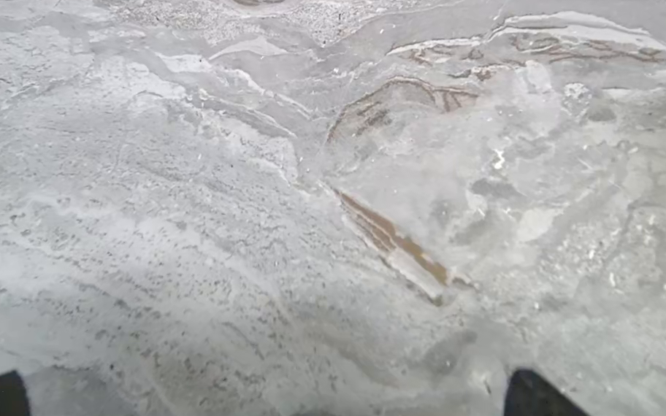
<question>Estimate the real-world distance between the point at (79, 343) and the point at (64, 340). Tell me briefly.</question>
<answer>Roughly 0.5 cm.</answer>
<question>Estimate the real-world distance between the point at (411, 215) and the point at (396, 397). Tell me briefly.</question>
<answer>Roughly 5.7 cm.</answer>
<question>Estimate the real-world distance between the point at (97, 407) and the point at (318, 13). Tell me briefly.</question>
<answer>Roughly 18.5 cm.</answer>
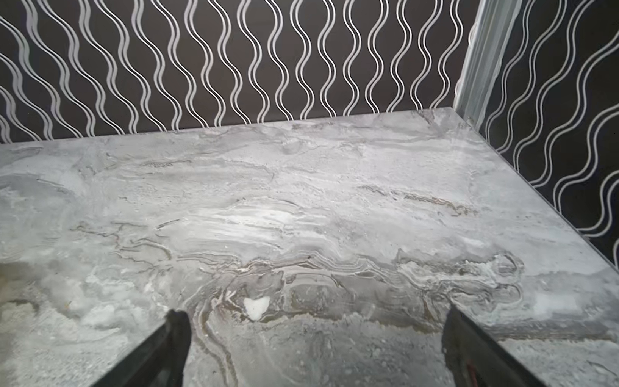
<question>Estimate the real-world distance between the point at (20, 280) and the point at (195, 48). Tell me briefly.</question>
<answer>Roughly 34.7 cm.</answer>
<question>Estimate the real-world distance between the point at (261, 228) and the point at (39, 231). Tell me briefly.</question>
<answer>Roughly 25.2 cm.</answer>
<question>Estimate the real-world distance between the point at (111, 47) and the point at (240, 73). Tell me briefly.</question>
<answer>Roughly 20.3 cm.</answer>
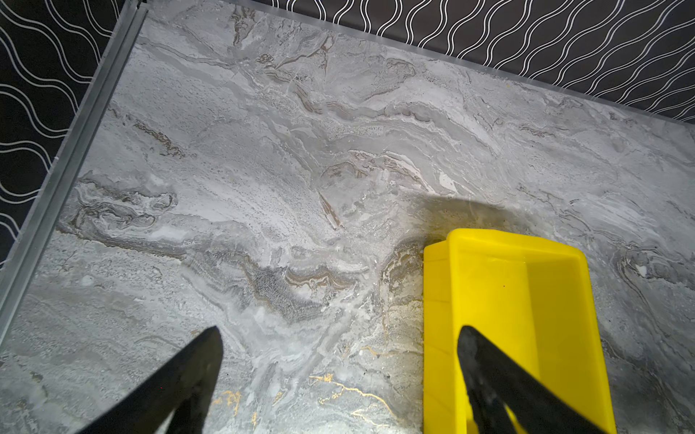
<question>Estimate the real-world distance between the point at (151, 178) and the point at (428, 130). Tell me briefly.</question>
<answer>Roughly 38.5 cm.</answer>
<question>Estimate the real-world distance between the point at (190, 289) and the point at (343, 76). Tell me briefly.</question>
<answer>Roughly 34.3 cm.</answer>
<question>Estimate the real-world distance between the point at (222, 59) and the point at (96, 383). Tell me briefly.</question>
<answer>Roughly 37.8 cm.</answer>
